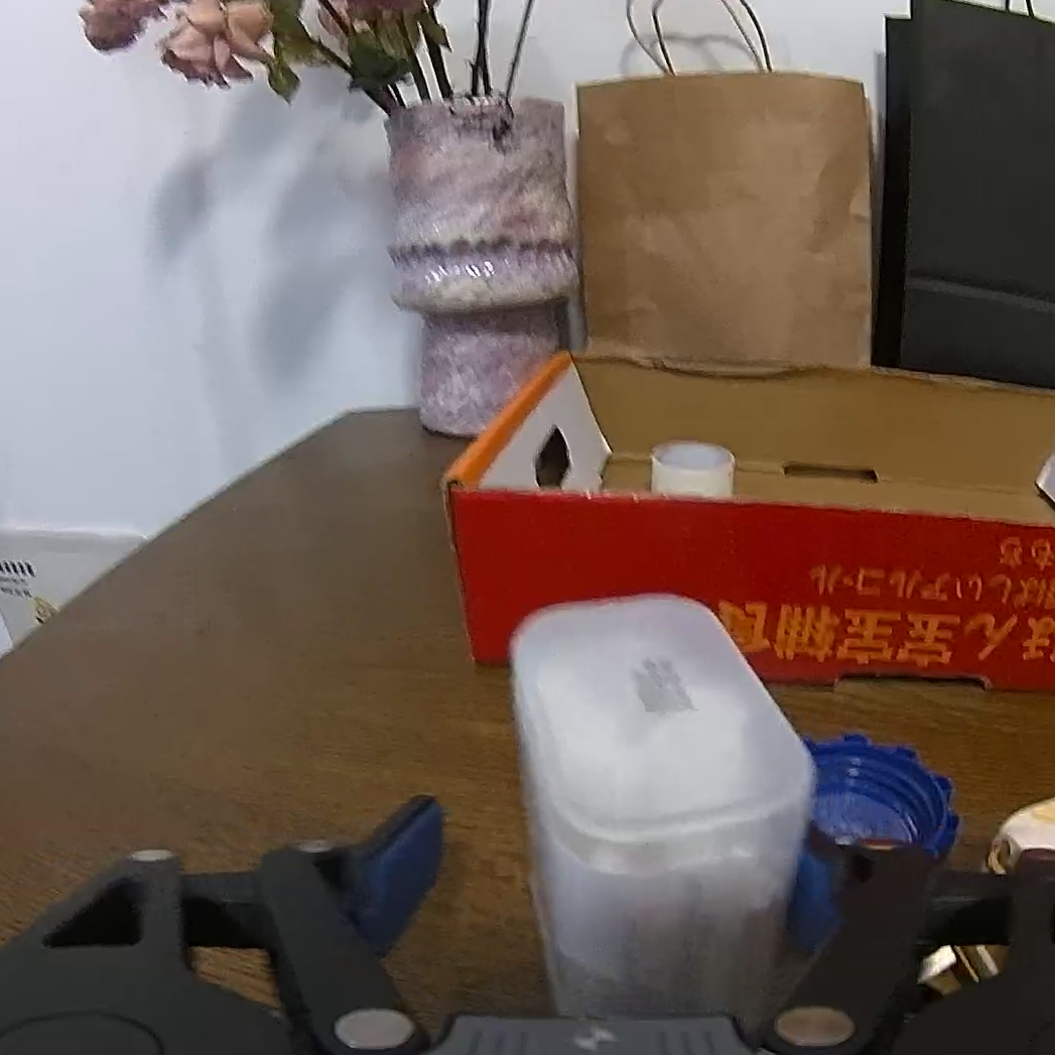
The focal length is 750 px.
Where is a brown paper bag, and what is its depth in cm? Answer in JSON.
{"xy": [721, 189], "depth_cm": 44.0}
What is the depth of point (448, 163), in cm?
40.6
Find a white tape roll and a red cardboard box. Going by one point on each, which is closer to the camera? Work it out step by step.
White tape roll: pixel (682, 468), depth ≈ 37.6 cm
Red cardboard box: pixel (934, 527), depth ≈ 21.7 cm
Comparison: 21.7 < 37.6
Closer: red cardboard box
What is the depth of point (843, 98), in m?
0.40
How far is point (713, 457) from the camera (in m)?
0.40
